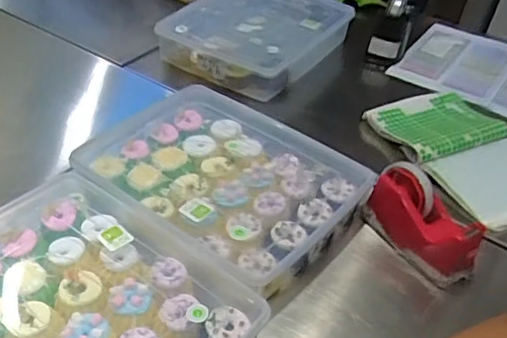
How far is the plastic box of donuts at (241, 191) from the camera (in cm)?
80.4
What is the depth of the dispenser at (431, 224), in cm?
73.1
